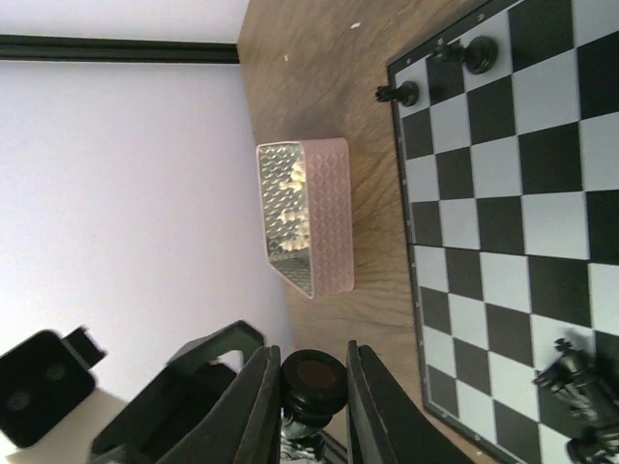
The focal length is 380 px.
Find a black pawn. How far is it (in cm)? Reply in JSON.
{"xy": [407, 94], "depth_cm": 26.1}
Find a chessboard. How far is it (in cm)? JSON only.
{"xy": [508, 147], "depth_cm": 20.2}
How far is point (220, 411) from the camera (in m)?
0.062
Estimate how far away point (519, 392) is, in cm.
21.8
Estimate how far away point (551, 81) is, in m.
0.176
